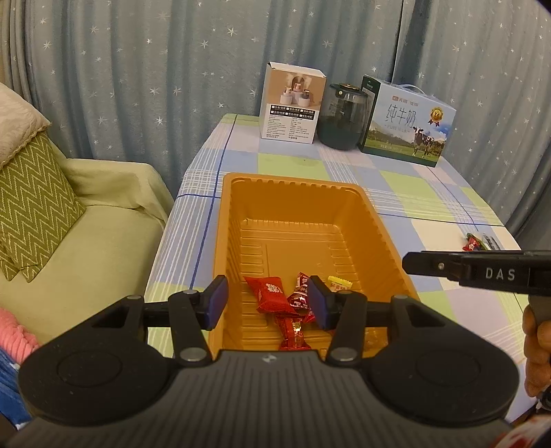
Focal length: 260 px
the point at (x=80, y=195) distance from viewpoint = 82.0 cm
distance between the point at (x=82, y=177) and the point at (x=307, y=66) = 90.5 cm
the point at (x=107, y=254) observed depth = 69.0 cm
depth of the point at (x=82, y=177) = 78.1 cm
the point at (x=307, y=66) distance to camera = 73.9 cm
